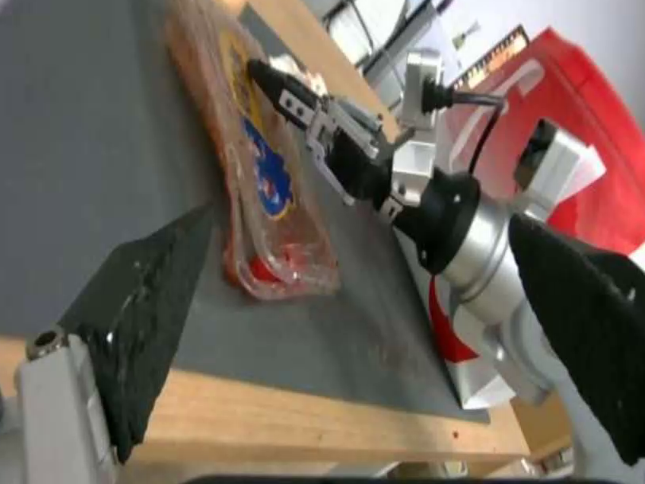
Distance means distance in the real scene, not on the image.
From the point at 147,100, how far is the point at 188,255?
0.629 ft

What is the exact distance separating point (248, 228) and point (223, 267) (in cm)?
2.8

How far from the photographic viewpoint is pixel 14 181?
17.4cm

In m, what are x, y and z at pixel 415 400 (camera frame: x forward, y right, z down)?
(0.399, 0.096, 0.122)

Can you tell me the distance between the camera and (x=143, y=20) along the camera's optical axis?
299mm

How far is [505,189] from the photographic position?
41.9cm

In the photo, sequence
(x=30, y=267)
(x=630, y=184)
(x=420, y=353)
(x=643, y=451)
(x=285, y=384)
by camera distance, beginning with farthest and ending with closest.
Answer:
(x=420, y=353) → (x=630, y=184) → (x=285, y=384) → (x=30, y=267) → (x=643, y=451)

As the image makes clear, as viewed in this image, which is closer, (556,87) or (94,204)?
(94,204)

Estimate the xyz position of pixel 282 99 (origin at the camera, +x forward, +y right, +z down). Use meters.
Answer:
(0.300, -0.031, -0.083)

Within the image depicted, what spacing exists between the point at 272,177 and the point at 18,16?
160 mm

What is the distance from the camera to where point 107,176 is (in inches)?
8.49

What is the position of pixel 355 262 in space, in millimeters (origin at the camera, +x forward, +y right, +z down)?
(419, 36, 16)

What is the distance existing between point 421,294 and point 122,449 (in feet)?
1.600

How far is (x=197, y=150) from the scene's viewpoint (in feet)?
0.943

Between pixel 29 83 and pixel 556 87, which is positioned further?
pixel 556 87

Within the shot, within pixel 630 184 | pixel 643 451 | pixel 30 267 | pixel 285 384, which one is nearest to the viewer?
pixel 643 451

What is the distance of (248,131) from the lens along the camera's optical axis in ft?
0.910

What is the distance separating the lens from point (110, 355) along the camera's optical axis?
0.076m

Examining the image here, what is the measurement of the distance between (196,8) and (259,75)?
58mm

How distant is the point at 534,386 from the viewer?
0.975ft

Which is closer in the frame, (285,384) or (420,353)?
(285,384)

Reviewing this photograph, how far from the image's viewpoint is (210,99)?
26.7 centimetres

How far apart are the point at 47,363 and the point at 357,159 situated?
0.227 m
